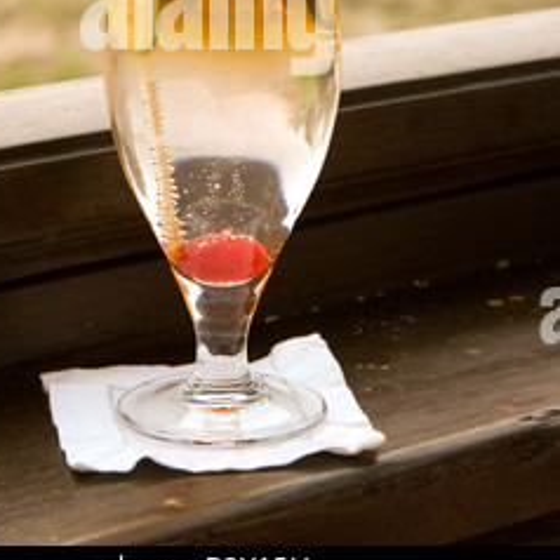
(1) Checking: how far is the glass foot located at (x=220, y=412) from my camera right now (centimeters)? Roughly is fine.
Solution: It's 76cm away.
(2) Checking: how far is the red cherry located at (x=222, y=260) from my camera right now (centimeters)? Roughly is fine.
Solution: It's 74cm away.
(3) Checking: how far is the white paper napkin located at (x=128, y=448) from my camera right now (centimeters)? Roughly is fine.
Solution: It's 74cm away.
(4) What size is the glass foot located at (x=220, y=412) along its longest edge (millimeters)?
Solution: around 71mm
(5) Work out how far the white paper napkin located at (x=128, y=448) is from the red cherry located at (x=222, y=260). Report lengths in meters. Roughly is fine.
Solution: Estimated: 0.07m.
